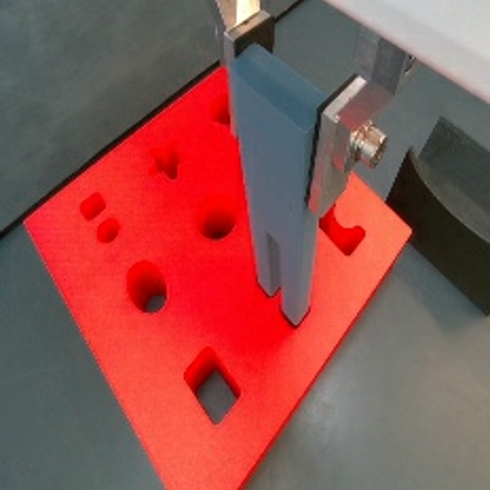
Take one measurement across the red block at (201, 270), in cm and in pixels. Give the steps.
Real span: about 22.6 cm
Edges: (95, 165), (312, 381)
Apparent span = sqrt((312 - 95)^2 + (381 - 165)^2) = 306 px
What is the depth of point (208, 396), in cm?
25.8
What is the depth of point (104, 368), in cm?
22.1
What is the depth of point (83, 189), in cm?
28.1
